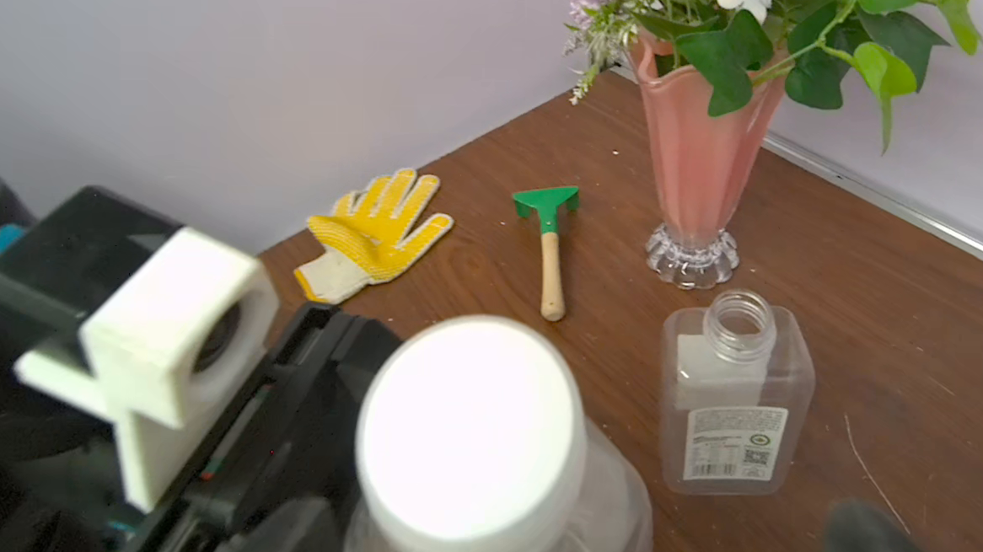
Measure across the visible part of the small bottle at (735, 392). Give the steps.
Actual size: about 9.1 cm
Endpoints: (663, 390), (812, 395)
Apparent size = sqrt((812 - 663)^2 + (395 - 390)^2) = 149 px
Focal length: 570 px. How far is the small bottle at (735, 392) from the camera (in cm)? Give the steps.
Distance from the camera = focal length * actual size / apparent size = 570 * 9.1 / 149 = 34.8 cm
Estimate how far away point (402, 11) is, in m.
0.69
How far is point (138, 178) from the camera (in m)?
0.59
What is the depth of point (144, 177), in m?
0.59
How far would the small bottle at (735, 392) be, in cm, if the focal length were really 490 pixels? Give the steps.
Distance from the camera = focal length * actual size / apparent size = 490 * 9.1 / 149 = 29.9 cm
